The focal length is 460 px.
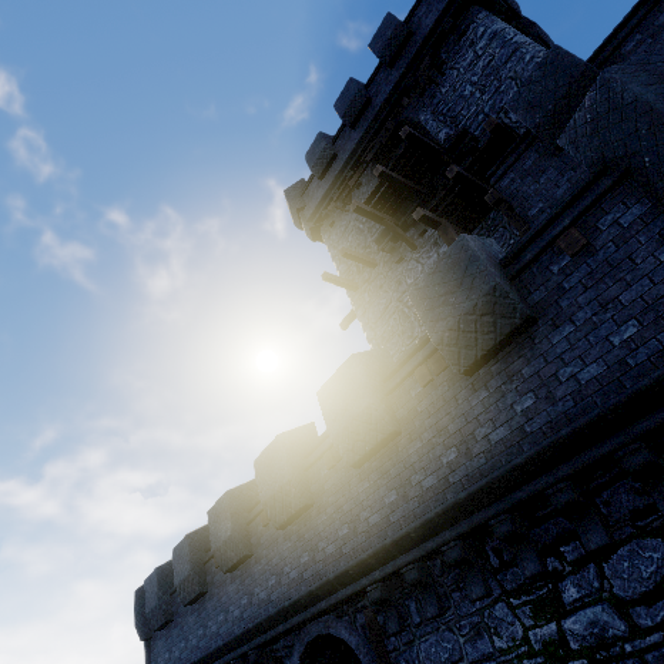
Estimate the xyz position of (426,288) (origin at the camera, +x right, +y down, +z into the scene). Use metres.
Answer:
(1.56, -0.69, 7.88)

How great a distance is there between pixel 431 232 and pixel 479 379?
9.74 meters

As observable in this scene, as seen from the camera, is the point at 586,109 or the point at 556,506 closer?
the point at 556,506

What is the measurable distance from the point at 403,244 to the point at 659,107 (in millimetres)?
11494

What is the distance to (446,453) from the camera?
7.42m

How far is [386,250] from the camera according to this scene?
56.3 feet

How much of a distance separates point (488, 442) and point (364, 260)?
11534 millimetres

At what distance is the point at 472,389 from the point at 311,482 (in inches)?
179

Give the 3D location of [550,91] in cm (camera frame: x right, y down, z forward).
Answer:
(446, -489, 1025)

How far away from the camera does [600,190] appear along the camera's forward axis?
644 cm

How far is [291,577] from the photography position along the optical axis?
9.85m

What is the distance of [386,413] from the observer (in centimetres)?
834

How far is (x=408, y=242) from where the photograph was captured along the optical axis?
16.5 metres

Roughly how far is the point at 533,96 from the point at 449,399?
716 centimetres

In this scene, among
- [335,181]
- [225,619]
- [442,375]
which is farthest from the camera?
[335,181]

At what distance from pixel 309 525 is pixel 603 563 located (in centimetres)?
573

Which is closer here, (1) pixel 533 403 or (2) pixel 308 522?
(1) pixel 533 403

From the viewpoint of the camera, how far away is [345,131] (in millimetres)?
20965

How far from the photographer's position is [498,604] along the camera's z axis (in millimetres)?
6656

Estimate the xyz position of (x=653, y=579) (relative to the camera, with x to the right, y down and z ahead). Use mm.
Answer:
(3735, 2903, 5371)

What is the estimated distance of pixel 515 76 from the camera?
1480 cm

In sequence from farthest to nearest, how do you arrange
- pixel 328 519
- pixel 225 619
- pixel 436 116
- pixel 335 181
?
pixel 335 181, pixel 436 116, pixel 225 619, pixel 328 519

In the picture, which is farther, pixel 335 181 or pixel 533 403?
pixel 335 181
